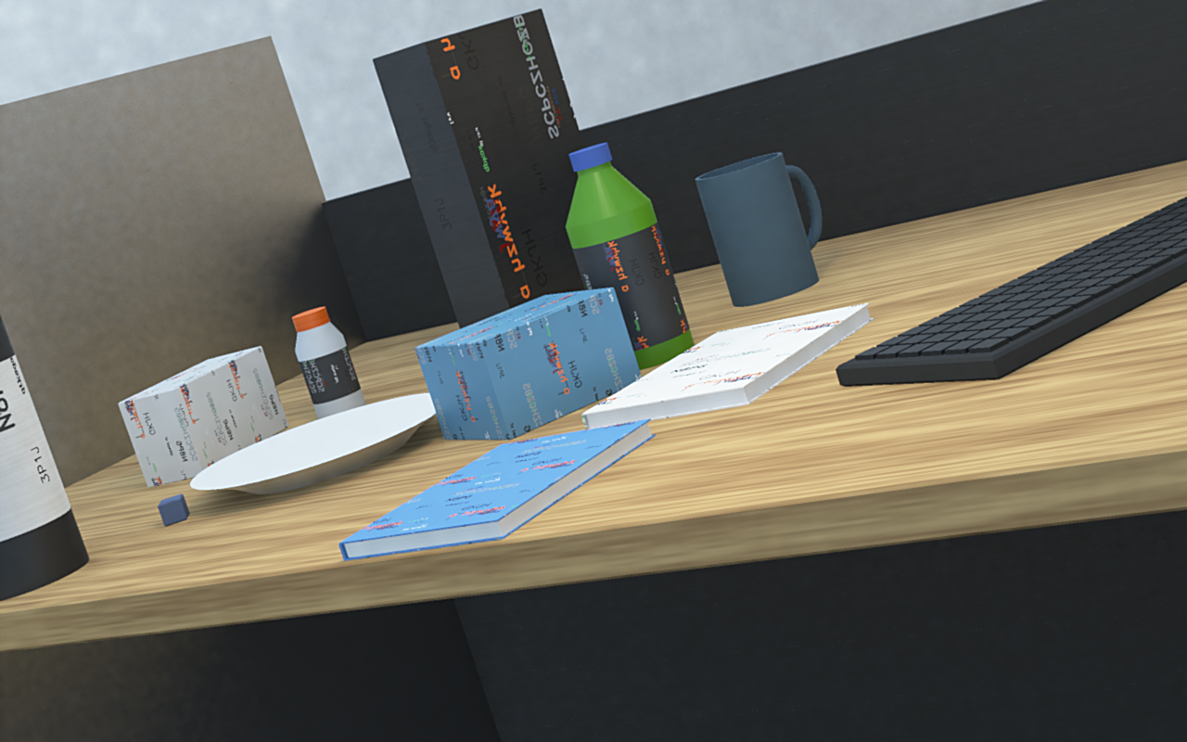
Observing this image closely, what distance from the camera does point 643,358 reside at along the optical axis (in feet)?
4.828

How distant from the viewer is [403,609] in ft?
7.029

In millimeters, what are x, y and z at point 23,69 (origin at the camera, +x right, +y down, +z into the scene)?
(-1049, -556, 3648)

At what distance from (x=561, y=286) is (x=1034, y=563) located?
519 millimetres

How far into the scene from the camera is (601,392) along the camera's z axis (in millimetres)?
1407

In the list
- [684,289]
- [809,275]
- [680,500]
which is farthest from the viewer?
[684,289]

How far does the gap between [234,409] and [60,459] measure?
222 mm

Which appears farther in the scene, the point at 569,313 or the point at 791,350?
the point at 569,313

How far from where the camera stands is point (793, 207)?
1.603 meters

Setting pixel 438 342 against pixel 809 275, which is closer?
pixel 438 342

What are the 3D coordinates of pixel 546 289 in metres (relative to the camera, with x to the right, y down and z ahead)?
(-0.040, -0.069, 1.686)

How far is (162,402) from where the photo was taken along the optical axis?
161.4 centimetres

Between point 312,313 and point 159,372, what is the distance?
0.921 ft

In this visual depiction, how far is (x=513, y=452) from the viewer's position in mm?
1262

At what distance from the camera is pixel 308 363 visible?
1699 mm

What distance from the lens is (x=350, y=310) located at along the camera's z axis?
2.149 meters

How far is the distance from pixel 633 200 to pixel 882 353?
33.8cm

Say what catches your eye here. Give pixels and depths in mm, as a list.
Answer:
- mug (761, 228): 1588 mm
- book (497, 492): 1161 mm
